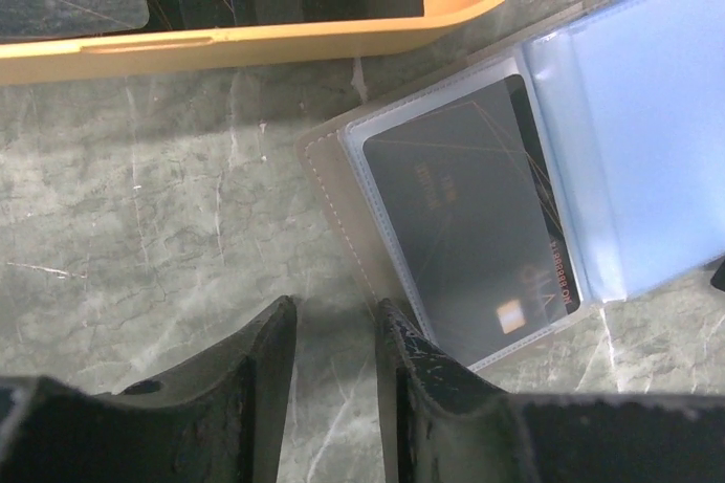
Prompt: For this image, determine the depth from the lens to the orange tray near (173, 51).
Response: about 0.097 meters

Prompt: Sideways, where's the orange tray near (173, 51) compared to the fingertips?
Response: left: 0.033 meters

